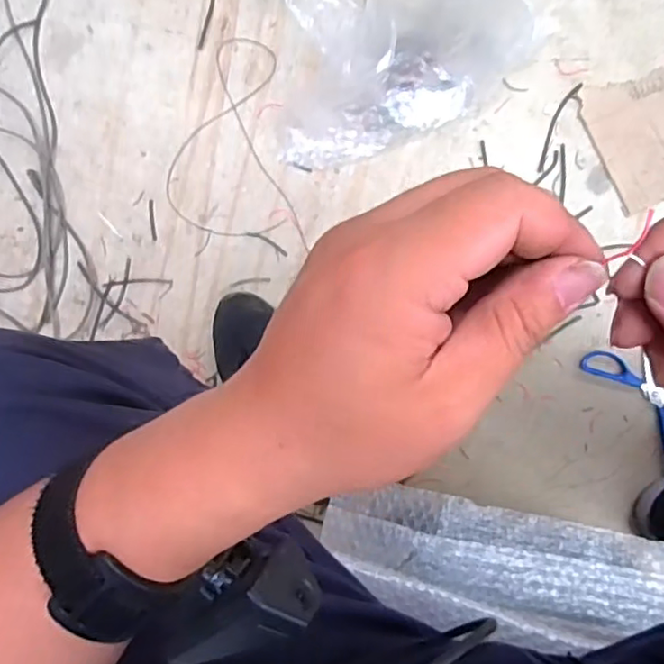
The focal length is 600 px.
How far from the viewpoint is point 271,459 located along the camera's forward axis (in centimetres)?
17.6

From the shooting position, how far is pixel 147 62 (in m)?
0.801

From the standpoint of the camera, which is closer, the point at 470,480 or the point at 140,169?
the point at 470,480

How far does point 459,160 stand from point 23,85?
1.894 feet

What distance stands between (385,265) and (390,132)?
2.018ft

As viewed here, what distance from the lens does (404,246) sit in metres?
0.152

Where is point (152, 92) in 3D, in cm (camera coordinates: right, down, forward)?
(-22.5, -30.5, 80.1)

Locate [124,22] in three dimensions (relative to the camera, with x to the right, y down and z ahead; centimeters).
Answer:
(-26.0, -39.3, 80.7)

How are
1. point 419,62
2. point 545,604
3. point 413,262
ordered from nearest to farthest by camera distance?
point 413,262 < point 545,604 < point 419,62

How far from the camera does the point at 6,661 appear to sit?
0.722 feet

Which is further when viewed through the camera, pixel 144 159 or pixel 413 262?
pixel 144 159

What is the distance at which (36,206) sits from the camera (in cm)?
82.7

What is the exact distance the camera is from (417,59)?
690 mm

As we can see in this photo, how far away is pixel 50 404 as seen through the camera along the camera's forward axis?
0.960 feet

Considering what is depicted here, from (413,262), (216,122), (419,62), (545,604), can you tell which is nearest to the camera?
(413,262)

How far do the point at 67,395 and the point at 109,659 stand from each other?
0.401 ft

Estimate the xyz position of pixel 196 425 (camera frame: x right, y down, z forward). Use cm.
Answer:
(-4.2, 3.1, 19.5)

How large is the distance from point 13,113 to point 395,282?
0.848m

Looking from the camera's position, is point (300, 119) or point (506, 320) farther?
point (300, 119)

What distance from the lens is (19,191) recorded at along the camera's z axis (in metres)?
0.831

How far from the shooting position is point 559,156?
0.714 m

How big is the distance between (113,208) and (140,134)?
101 mm

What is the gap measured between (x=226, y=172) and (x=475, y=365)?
68.0cm
